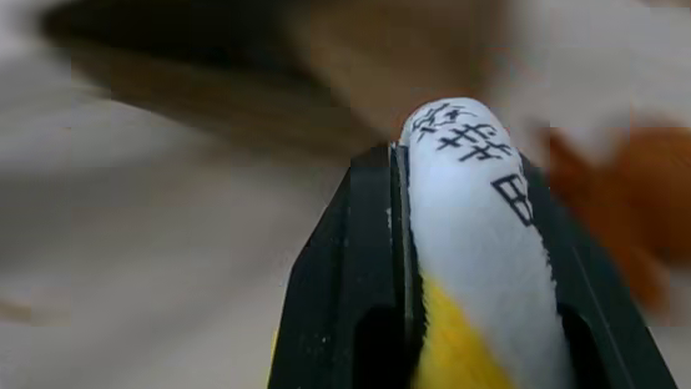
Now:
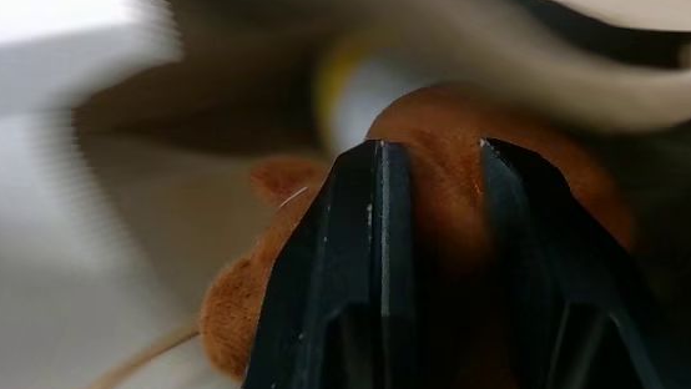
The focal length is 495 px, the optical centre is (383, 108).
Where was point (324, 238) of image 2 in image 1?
on the gripper
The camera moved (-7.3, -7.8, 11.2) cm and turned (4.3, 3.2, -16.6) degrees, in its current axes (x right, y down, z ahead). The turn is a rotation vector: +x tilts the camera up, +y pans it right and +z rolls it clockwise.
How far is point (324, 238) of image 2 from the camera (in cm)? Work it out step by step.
Match in image 1: it moves with the camera, so can't triangulate
Depth ≈ 6.6 cm
